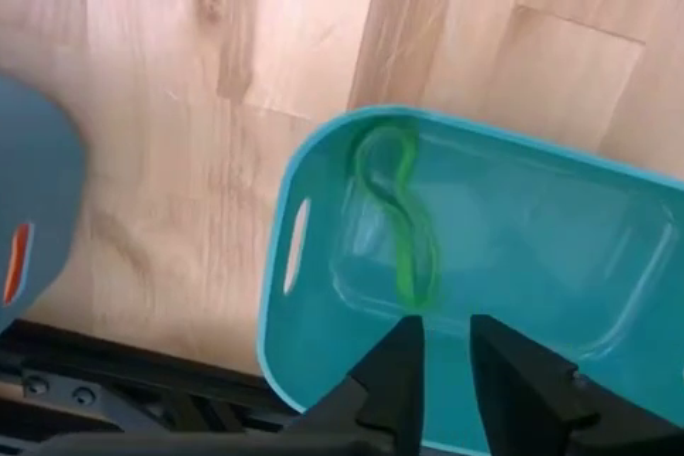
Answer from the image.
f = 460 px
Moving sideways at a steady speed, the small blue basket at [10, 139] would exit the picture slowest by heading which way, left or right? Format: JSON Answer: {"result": "right"}
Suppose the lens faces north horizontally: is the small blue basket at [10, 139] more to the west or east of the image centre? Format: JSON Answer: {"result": "west"}
